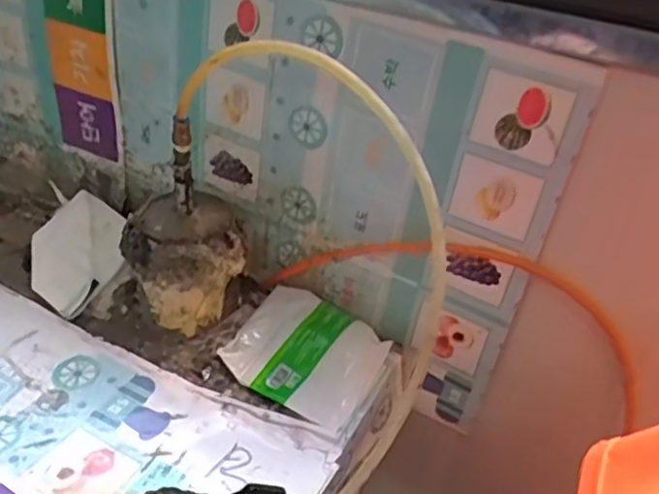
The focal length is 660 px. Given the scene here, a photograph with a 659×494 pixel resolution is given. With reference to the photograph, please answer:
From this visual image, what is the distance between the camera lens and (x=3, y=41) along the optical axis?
760 millimetres

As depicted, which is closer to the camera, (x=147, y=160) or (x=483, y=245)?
(x=483, y=245)

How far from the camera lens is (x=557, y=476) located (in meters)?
0.677

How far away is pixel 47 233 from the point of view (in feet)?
2.272

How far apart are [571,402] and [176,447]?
36.9 centimetres

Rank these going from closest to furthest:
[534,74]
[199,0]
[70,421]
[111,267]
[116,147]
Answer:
[534,74], [70,421], [199,0], [111,267], [116,147]

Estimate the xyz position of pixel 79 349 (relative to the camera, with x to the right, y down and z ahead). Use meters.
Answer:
(-0.232, 0.095, 0.616)

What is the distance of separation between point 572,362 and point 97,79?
0.559m

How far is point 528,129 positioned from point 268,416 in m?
0.318

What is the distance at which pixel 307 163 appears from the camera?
629 mm

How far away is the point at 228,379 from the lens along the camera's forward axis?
0.598 m

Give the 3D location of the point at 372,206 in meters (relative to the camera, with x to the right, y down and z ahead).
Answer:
(0.040, -0.038, 0.619)

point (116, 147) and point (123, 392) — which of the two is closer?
point (123, 392)

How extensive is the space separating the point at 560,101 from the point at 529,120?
3.9 cm

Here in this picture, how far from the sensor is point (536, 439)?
665 millimetres

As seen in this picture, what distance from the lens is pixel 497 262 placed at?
1.887ft

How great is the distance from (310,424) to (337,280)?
0.163 meters

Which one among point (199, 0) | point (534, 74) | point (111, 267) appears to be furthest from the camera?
point (111, 267)

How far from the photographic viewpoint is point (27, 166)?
820 mm

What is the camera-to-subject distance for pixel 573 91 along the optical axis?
49.5 centimetres

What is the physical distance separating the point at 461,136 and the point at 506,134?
0.036 m

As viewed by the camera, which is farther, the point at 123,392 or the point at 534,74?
the point at 123,392

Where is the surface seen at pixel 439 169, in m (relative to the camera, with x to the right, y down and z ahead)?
(0.092, -0.065, 0.556)
